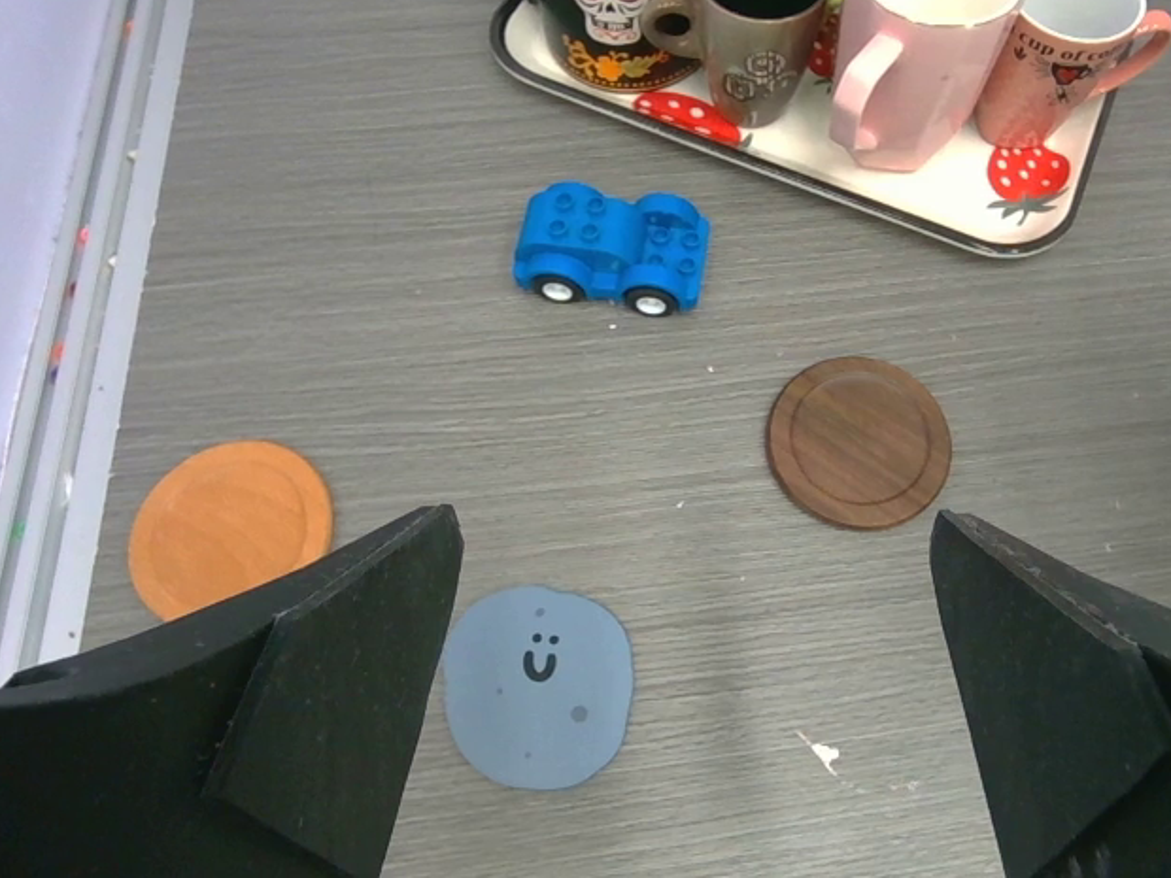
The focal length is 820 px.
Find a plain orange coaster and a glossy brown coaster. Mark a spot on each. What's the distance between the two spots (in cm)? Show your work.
Plain orange coaster: at (233, 529), depth ≈ 37.1 cm
Glossy brown coaster: at (860, 442), depth ≈ 39.6 cm
Gap across the image ≈ 29.4 cm
Depth gap = 39.6 − 37.1 = 2.5 cm
Total distance = √(gap across the image² + depth gap²) = √(29.4² + 2.5²) = 29.5 cm
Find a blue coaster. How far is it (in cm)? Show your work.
Location: (539, 675)
Edges: (538, 588), (538, 788)
Size in the image = 788 − 588 = 200 px
True size ≈ 8.3 cm
Distance = focal length × true size / size in the image = 820 × 8.3 / 200 = 34.0 cm
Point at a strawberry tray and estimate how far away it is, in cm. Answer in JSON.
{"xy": [956, 199], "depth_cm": 45.5}
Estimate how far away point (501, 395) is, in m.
0.41
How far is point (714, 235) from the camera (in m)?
0.45
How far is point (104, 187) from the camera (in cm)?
46.6
